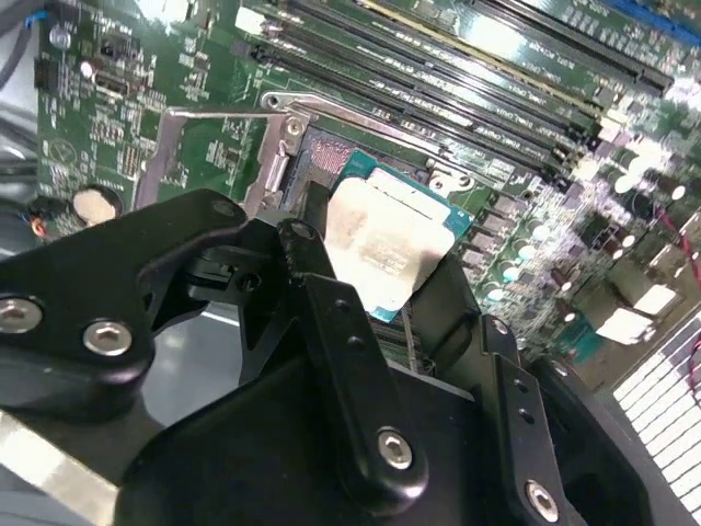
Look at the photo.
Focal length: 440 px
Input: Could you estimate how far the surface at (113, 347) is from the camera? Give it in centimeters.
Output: 6.2 cm
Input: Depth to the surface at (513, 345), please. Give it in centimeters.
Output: 12.0 cm
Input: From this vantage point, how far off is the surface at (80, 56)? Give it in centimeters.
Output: 17.9 cm
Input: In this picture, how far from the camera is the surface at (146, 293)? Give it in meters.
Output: 0.083 m
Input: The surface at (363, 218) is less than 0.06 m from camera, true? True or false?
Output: False
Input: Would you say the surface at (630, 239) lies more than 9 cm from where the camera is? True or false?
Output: True
